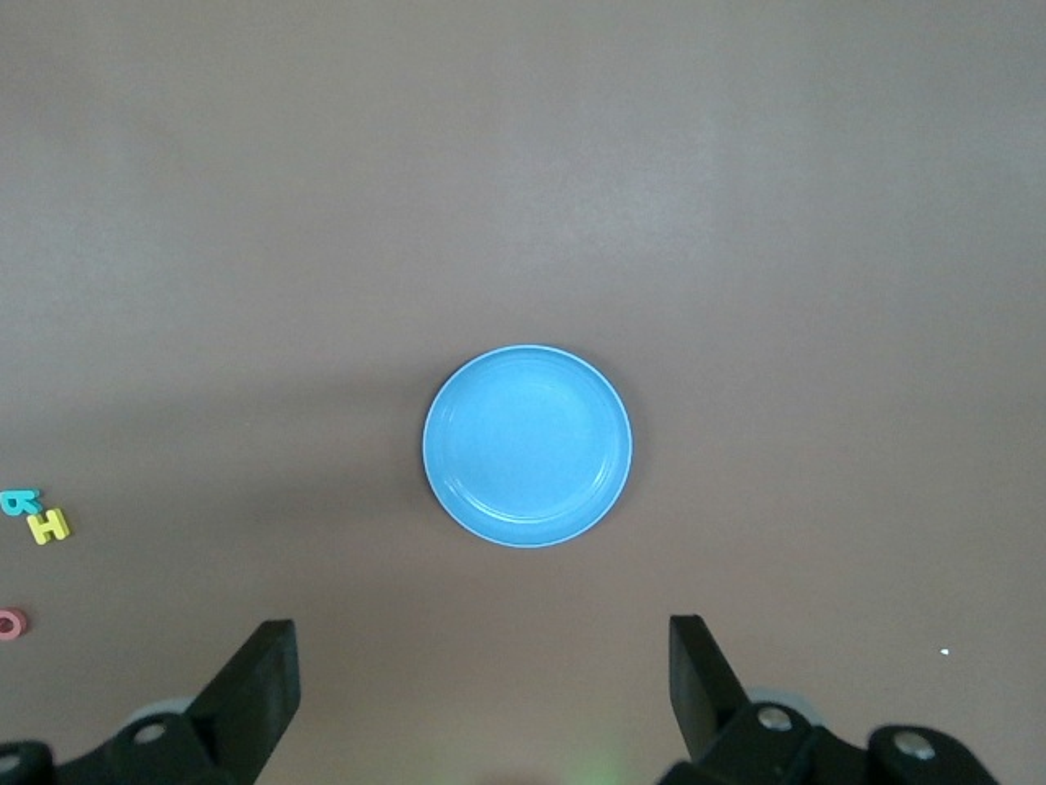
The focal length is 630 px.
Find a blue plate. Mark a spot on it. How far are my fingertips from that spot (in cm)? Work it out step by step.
Where the fingertips would meet: at (485, 625), depth ≈ 16.4 cm
Blue plate: at (527, 444), depth ≈ 61.8 cm
Ahead = object depth − fingertip depth = 61.8 − 16.4 = 45.4 cm
Right of the fingertips ≈ 1.1 cm
Down from the fingertips ≈ -1.2 cm
Total distance = √(ahead² + right² + down²) = √(45.4² + 1.1² + (-1.2)²) = 45.4 cm
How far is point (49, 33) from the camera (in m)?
0.56
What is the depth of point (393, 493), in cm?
62.8
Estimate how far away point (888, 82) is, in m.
0.56
